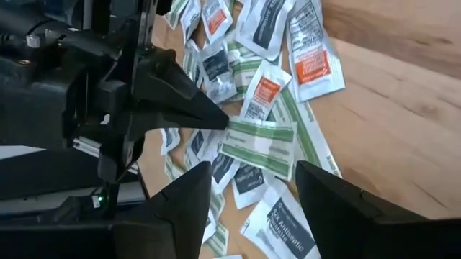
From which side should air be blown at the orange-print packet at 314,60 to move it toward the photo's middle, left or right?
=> right
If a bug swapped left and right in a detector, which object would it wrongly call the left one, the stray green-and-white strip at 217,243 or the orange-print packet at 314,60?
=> the orange-print packet
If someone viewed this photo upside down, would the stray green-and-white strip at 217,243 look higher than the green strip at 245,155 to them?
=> yes
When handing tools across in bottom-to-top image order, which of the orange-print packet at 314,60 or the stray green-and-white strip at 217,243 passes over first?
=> the stray green-and-white strip
